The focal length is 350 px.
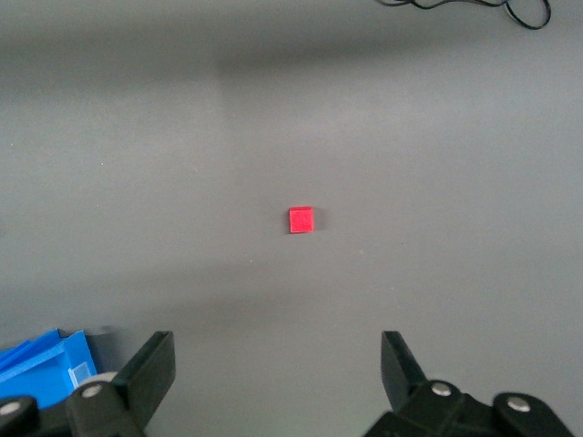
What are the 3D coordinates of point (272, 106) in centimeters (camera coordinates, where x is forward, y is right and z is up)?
(56.3, -3.4, 18.1)

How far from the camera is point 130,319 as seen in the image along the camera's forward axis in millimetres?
622

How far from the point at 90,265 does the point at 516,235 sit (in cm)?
73.6

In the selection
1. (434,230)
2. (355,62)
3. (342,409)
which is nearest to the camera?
(355,62)

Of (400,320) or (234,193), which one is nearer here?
(234,193)

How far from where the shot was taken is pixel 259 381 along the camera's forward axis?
64.6 centimetres

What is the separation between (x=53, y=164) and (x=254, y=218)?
0.34m

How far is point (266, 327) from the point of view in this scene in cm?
62.7

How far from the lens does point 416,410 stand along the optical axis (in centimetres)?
9.3

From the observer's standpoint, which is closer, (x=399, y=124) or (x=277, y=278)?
(x=399, y=124)

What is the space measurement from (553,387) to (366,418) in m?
0.35

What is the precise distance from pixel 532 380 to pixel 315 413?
0.41m

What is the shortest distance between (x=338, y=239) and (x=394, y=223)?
99 mm

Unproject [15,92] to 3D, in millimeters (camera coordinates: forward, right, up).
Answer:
(556, -442, 203)

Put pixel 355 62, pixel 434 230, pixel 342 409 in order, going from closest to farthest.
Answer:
pixel 355 62 → pixel 434 230 → pixel 342 409

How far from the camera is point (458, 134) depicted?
0.57 m

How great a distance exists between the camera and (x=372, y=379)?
64.7cm

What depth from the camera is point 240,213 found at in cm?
59.2

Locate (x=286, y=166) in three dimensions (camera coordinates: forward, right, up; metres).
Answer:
(0.579, -0.012, 0.088)

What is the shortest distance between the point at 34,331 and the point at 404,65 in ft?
2.57

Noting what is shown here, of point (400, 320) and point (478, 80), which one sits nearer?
point (478, 80)

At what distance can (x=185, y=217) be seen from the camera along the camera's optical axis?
1.943 feet

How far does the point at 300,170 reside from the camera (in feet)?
1.91
